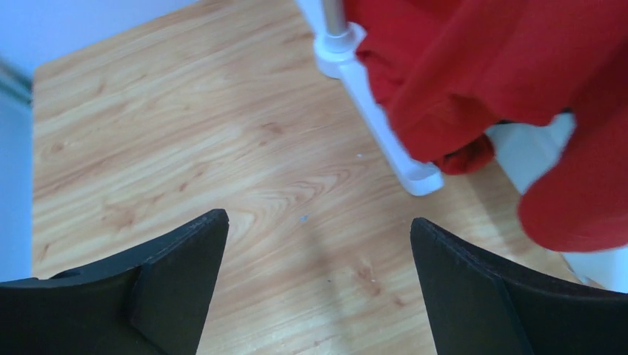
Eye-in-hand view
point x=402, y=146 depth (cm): 29.1
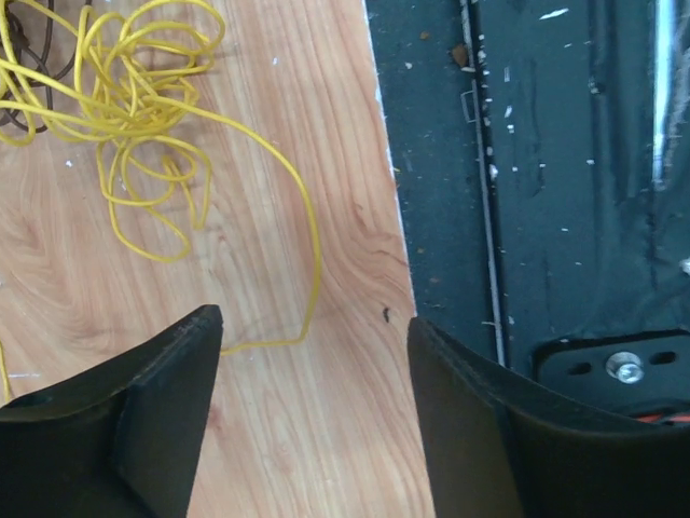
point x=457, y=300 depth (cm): 22.9
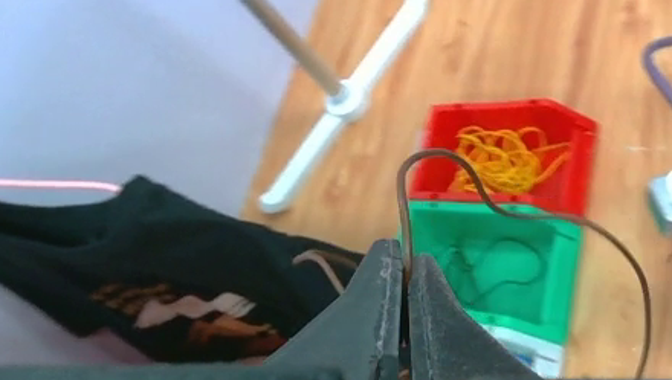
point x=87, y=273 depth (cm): 58.2
